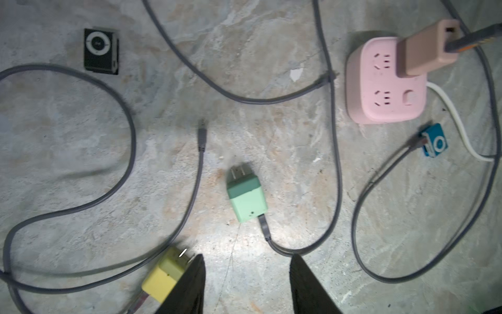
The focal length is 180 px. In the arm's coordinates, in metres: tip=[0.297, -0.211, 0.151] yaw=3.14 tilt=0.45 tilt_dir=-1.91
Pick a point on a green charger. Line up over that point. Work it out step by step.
Green charger: at (247, 195)
Spot straight below the gripper: (232, 201)
Error right in the image ~ 0.018 m
Error up in the image ~ 0.005 m
Image right, in the arm's axes = (cos(yaw), sin(yaw)) = (cos(3.14), sin(3.14)) = (-1.000, 0.002)
Image up, in the arm's axes = (-sin(yaw), cos(yaw)) = (-0.002, -1.000)
Move = error right * image right + error up * image up = 0.018 * (-1.000, 0.002) + 0.005 * (-0.002, -1.000) = (-0.018, -0.005) m
Goal = tip + move = (0.297, -0.211) + (-0.018, -0.005) = (0.279, -0.216) m
Distance to move = sqrt((-0.018)**2 + (-0.005)**2) = 0.019 m
Lined up already (within 0.02 m)? 0.019 < 0.02, so yes
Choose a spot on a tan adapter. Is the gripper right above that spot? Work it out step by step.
Tan adapter: at (426, 49)
Spot straight below the gripper: (232, 201)
Error right in the image ~ 0.205 m
Error up in the image ~ 0.156 m
Image right, in the arm's axes = (cos(yaw), sin(yaw)) = (cos(3.14), sin(3.14)) = (-1.000, 0.002)
Image up, in the arm's axes = (-sin(yaw), cos(yaw)) = (-0.002, -1.000)
Move = error right * image right + error up * image up = 0.205 * (-1.000, 0.002) + 0.156 * (-0.002, -1.000) = (-0.205, -0.156) m
Goal = tip + move = (0.297, -0.211) + (-0.205, -0.156) = (0.092, -0.367) m
Distance to move = sqrt((-0.205)**2 + (-0.156)**2) = 0.258 m
Lined up (within 0.02 m)? 0.258 >= 0.02, so no
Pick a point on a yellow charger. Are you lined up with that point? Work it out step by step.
Yellow charger: at (163, 277)
Spot straight below the gripper: (232, 201)
Error right in the image ~ -0.080 m
Error up in the image ~ -0.081 m
Image right, in the arm's axes = (cos(yaw), sin(yaw)) = (cos(3.14), sin(3.14)) = (-1.000, 0.002)
Image up, in the arm's axes = (-sin(yaw), cos(yaw)) = (-0.002, -1.000)
Move = error right * image right + error up * image up = -0.080 * (-1.000, 0.002) + (-0.081) * (-0.002, -1.000) = (0.080, 0.081) m
Goal = tip + move = (0.297, -0.211) + (0.080, 0.081) = (0.377, -0.130) m
Distance to move = sqrt(0.080**2 + 0.081**2) = 0.114 m
Lined up (within 0.02 m)? 0.114 >= 0.02, so no
